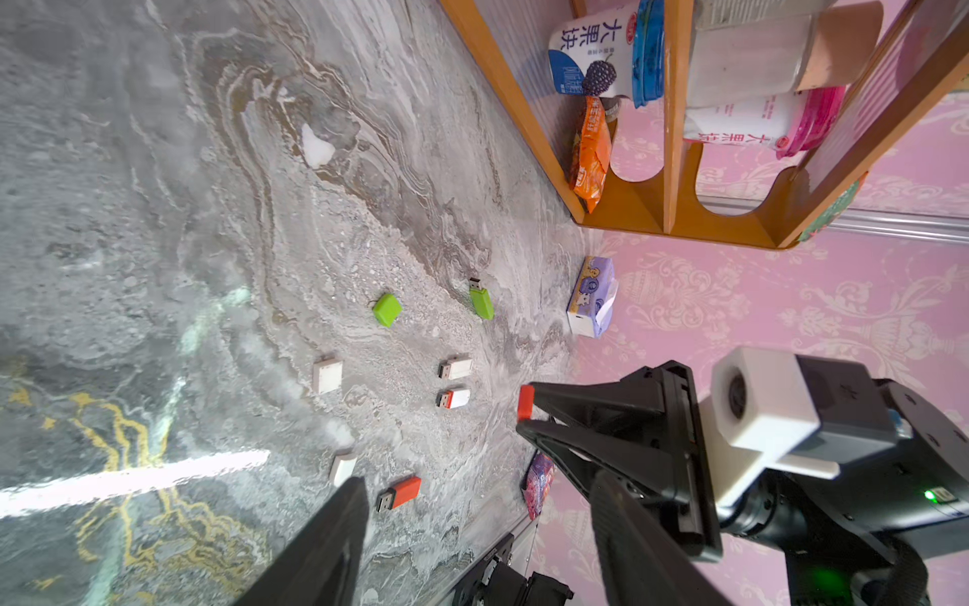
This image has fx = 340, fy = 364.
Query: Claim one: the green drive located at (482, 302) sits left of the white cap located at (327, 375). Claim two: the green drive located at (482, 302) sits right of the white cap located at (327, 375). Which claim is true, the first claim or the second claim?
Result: the second claim
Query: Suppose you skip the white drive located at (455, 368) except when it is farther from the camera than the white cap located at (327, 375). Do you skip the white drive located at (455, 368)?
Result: no
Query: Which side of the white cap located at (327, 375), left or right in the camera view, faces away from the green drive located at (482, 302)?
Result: left
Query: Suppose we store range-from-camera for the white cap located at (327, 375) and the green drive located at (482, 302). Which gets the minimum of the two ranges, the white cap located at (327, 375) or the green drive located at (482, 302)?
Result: the white cap
